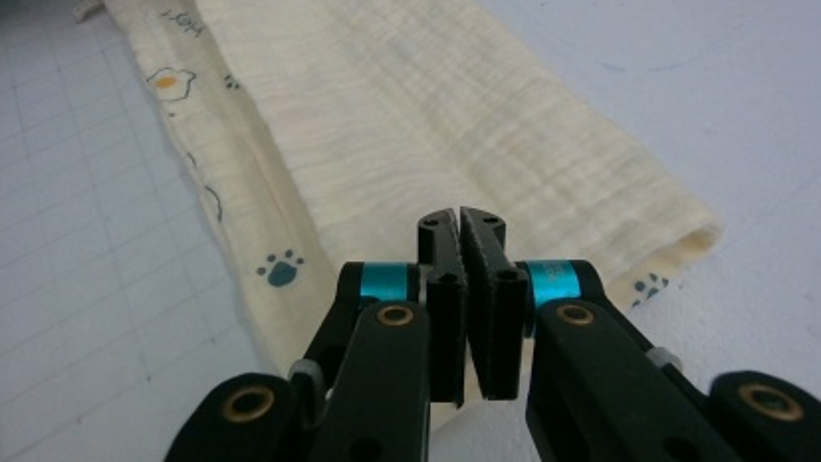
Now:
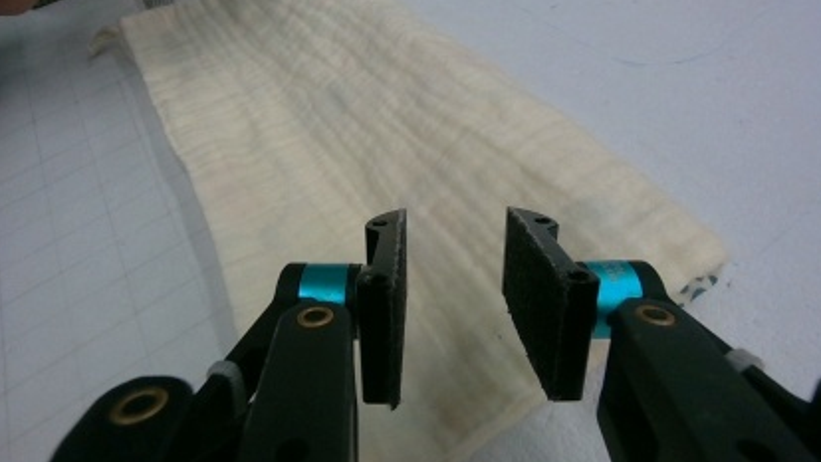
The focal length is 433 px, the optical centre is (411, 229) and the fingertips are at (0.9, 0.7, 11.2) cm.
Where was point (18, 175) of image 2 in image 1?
out of view
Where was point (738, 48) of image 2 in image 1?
[713, 60]
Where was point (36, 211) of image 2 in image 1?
[19, 181]
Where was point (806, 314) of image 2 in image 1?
[744, 316]
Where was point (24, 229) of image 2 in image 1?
[7, 198]
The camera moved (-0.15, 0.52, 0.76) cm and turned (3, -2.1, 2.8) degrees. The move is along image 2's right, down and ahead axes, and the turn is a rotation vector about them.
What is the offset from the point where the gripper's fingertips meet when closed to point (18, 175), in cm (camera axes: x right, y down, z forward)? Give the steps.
In image 1: out of view, so can't triangulate
Depth by eye ~ 21.4 cm
Right of the camera ~ -19.6 cm
Down from the camera ~ -2.7 cm
Offset = (right, down, depth) - fingertips = (-19.6, -2.7, 21.4) - (0.9, 0.7, 11.2) = (-20.5, -3.4, 10.2) cm
If I closed now, would that point be between the fingertips? no
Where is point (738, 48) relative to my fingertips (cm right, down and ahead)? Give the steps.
In image 1: (713, 60)
Lens distortion: small
Without the rotation = (713, 60) rotated by (-3, 2.1, -2.8) degrees = (723, 67)
Parallax in y = 67 - 48 = 19 px
Pixels from centre = 67 - 229 = -162 px
Depth = (focal length * move down - pixels from centre * move ahead) / parallax = (433 * 0.52 - (-162) * 0.76) / 19 = (225.16 - (-123.12)) / 19 = 348.28 / 19 = 18.3 cm
Right of the camera ~ 14.0 cm
Down from the camera ~ -7.7 cm
Offset = (right, down, depth) - fingertips = (14.0, -7.7, 18.3) - (0.9, 0.7, 11.2) = (13.1, -8.4, 7.1) cm
If I closed now, would that point be between the fingertips? no
